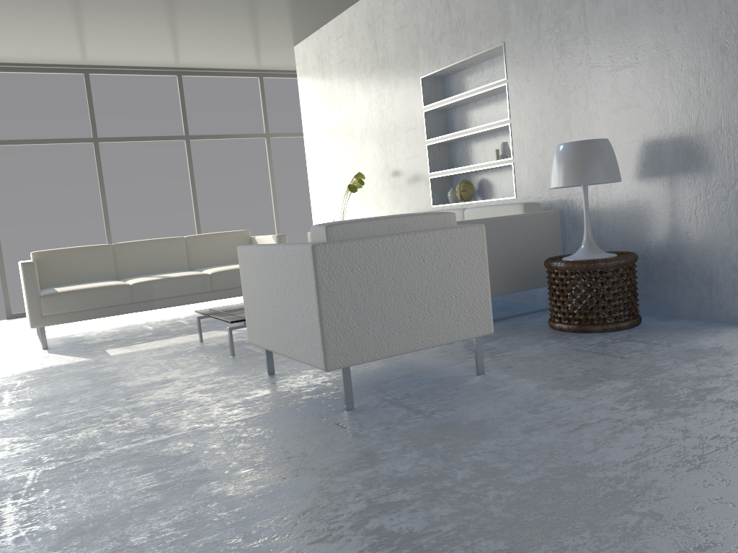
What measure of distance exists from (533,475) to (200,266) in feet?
13.9

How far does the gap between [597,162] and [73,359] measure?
10.2 feet

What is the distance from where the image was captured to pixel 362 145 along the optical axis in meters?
5.74

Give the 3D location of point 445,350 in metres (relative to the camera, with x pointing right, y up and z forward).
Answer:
(0.36, -0.35, 3.03)

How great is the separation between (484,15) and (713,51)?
1.64 meters

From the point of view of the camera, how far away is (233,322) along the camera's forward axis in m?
3.37

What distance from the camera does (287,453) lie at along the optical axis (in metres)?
1.88

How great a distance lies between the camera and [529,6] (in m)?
3.82

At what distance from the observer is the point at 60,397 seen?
287 centimetres

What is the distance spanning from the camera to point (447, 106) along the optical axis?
4777mm

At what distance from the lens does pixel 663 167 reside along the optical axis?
3201 millimetres

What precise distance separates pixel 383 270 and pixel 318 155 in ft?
14.6

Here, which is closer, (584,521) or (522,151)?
(584,521)

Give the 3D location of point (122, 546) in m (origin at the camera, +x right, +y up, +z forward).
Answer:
(-0.54, -0.59, 1.41)

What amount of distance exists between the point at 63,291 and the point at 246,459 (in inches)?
118

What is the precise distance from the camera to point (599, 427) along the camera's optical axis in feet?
6.02

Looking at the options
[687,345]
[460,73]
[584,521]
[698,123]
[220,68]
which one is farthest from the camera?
[220,68]

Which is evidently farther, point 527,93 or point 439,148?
point 439,148

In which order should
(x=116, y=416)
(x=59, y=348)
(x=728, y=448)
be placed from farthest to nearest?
1. (x=59, y=348)
2. (x=116, y=416)
3. (x=728, y=448)

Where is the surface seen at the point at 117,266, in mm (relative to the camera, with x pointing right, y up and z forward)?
(-1974, 82, 5023)

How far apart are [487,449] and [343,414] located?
61 cm

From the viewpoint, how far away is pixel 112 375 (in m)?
3.22

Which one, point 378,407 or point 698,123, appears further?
point 698,123
